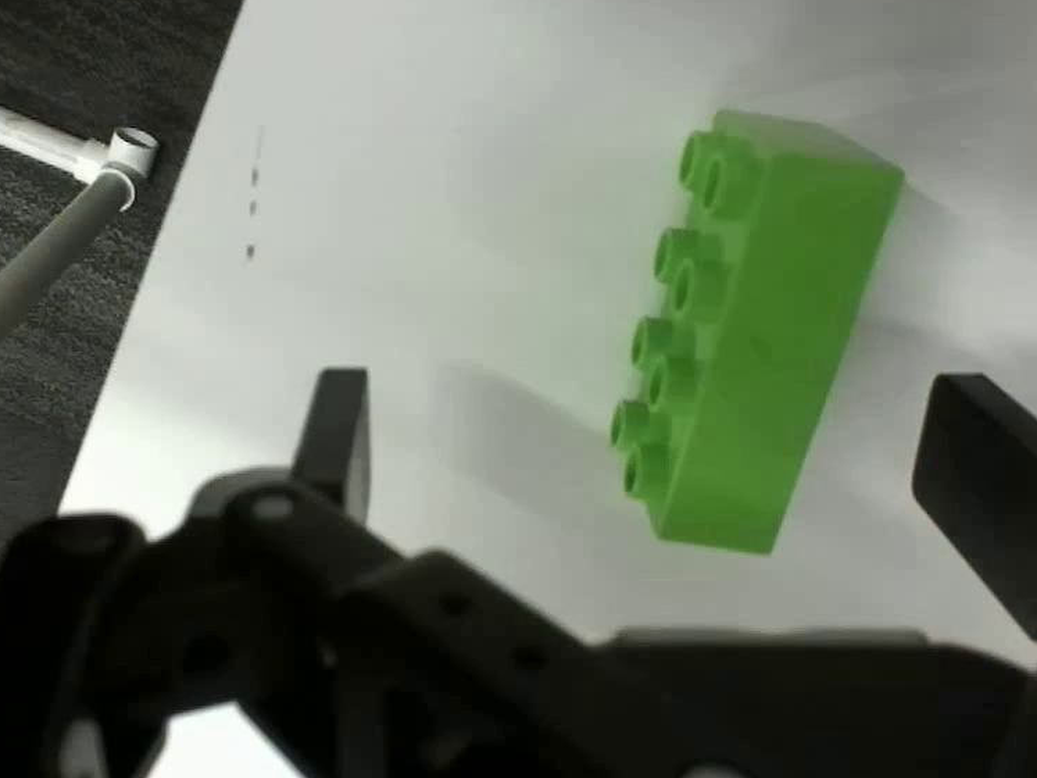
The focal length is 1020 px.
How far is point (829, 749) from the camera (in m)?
0.082
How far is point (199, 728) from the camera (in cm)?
22.5
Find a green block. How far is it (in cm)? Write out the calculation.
Location: (769, 361)
Endpoints: (656, 303), (838, 367)
Apparent span = √((838 - 656)² + (367 - 303)²) = 193 px
Physical span ≈ 3.0 cm
Depth = focal length × physical span / apparent span = 1020 × 3.0 / 193 = 15.9 cm
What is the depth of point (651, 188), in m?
0.177
